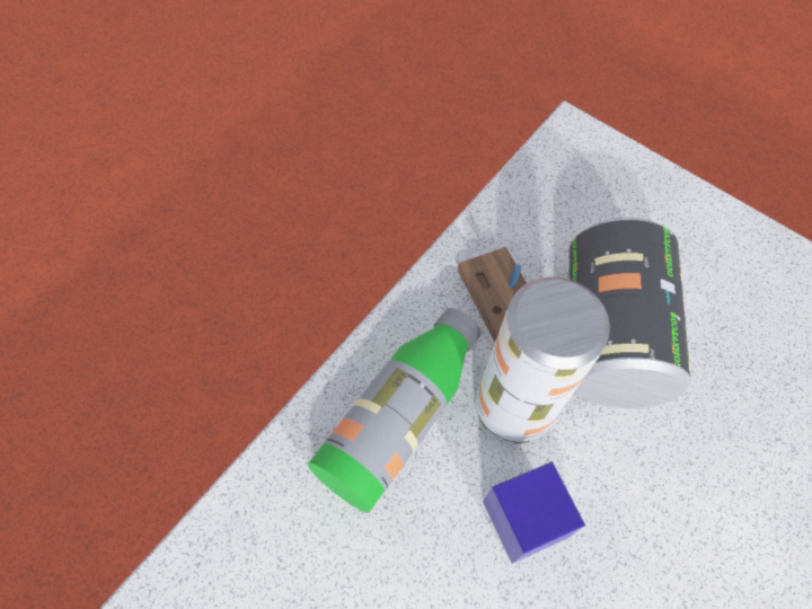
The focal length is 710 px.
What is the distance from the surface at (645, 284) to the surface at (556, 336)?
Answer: 4.6 inches.
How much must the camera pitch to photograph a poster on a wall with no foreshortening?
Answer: 62°.
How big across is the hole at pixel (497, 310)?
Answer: 0.3 inches.
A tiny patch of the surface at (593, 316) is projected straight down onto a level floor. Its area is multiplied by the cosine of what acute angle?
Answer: 0°.
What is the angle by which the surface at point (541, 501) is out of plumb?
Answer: 90°.
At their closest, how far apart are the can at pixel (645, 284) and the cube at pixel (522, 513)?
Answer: 2.2 inches.
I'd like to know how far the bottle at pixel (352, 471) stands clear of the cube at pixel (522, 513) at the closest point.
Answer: 2.0 inches.
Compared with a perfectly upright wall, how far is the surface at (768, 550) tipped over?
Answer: 90°.
